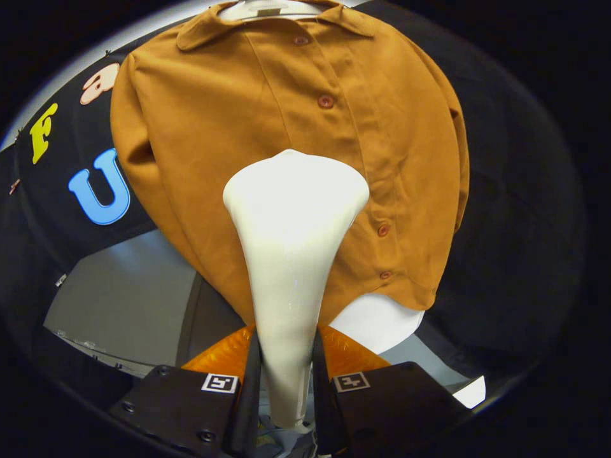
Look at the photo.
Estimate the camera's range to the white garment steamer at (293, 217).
The white garment steamer at (293, 217) sits about 117 millimeters away.
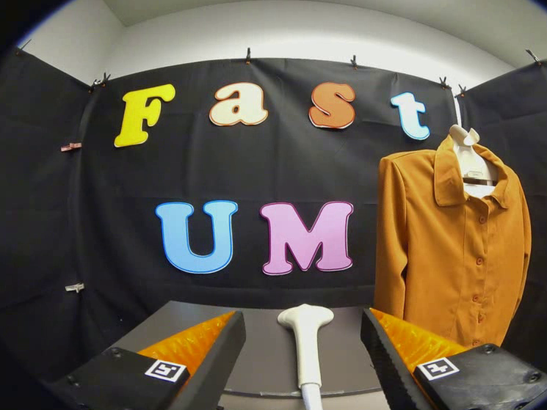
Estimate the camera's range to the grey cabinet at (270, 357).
The grey cabinet at (270, 357) sits about 341 millimeters away.
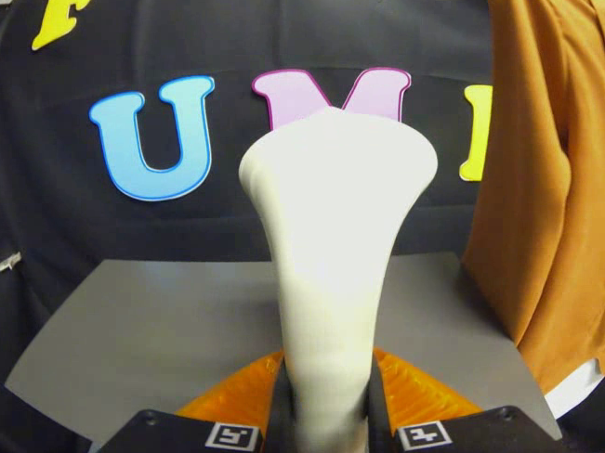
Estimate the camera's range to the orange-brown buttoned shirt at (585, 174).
The orange-brown buttoned shirt at (585, 174) sits about 155 millimeters away.
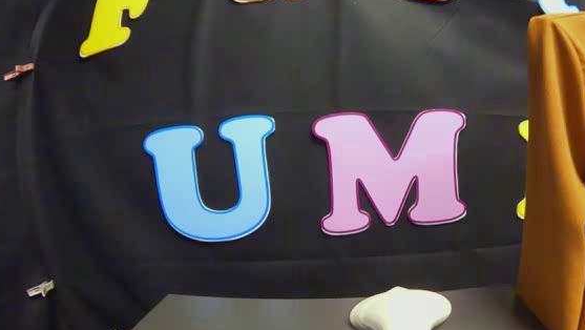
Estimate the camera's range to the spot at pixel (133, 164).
The spot at pixel (133, 164) sits about 831 millimeters away.
